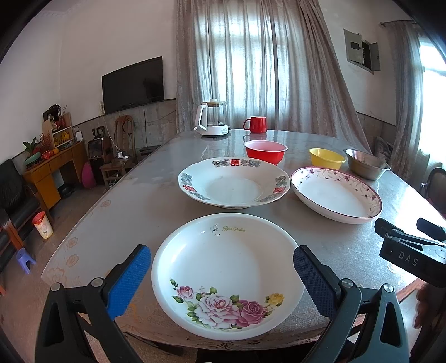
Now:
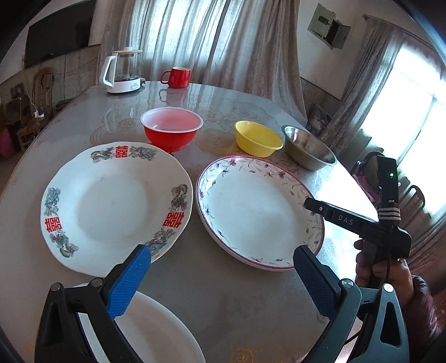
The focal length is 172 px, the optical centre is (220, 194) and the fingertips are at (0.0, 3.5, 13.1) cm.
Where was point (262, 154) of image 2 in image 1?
[331, 167]
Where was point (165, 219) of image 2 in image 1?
[274, 190]
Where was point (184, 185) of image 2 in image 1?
[283, 176]
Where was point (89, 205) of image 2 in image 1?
[214, 189]
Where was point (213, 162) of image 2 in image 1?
[299, 169]
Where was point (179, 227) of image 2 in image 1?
[284, 191]
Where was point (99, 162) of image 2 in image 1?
[219, 167]
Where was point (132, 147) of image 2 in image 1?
[242, 159]
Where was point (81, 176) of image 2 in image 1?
[206, 173]
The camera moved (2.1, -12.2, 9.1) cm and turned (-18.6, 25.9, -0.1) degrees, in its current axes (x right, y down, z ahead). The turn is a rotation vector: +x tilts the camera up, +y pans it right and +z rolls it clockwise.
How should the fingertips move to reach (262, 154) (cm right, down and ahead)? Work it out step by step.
In image 1: (331, 167)
Lens distortion: large, but it has little effect on this depth
With the camera's turn undone = (331, 167) rotated by (18.6, -25.9, 0.1) degrees = (246, 114)
Shift in y = 114 − 154 = -40 px
Pixels from centre = 114 − 194 = -80 px
Depth = (focal length × move down − pixels from centre × move ahead) / shift = (172 × (-12.2) − (-80) × 9.1) / (-40) = (-2098.4 − (-728)) / (-40) = -1370.4 / (-40) = 34.3 cm
Right of the camera ≈ 8.6 cm
Down from the camera ≈ -8.4 cm
Offset = (right, down, depth) − fingertips = (8.6, -8.4, 34.3) − (0.0, 3.5, 13.1) = (8.6, -11.9, 21.2) cm
Is that point where the fingertips would close? no
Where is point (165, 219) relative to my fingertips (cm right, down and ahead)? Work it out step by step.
In image 1: (274, 190)
Lens distortion: small
With the camera's turn undone = (274, 190) rotated by (18.6, -25.9, 0.1) degrees = (195, 132)
Shift in y = 132 − 219 = -87 px
Pixels from centre = 132 − 194 = -62 px
Depth = (focal length × move down − pixels from centre × move ahead) / shift = (172 × (-12.2) − (-62) × 9.1) / (-87) = (-2098.4 − (-564.2)) / (-87) = -1534.2 / (-87) = 17.6 cm
Right of the camera ≈ -5.9 cm
Down from the camera ≈ 2.6 cm
Offset = (right, down, depth) − fingertips = (-5.9, 2.6, 17.6) − (0.0, 3.5, 13.1) = (-5.9, -0.9, 4.5) cm
Is that point where the fingertips would close? no
